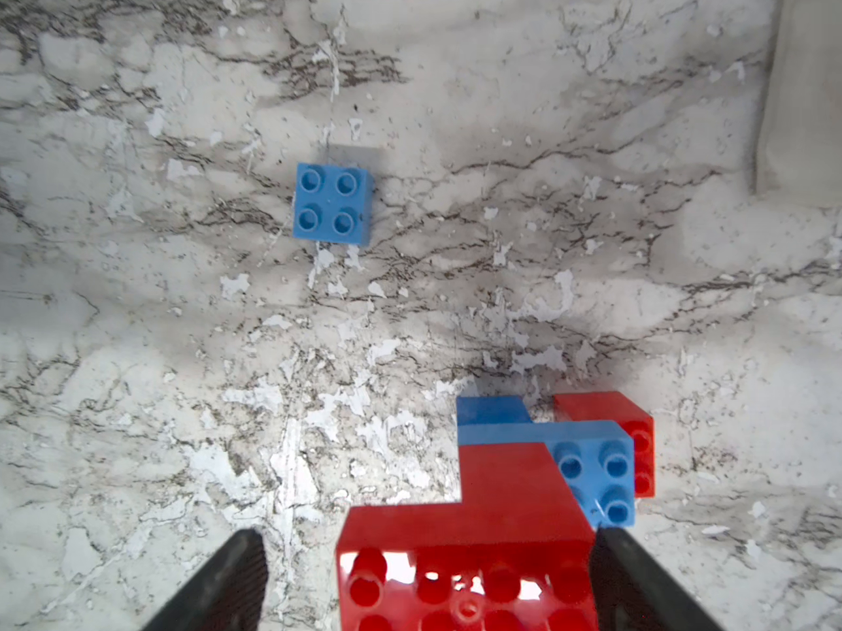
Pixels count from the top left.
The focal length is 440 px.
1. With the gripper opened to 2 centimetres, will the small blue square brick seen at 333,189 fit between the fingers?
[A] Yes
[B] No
[B]
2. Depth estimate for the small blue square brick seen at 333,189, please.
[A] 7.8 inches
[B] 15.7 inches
[A]
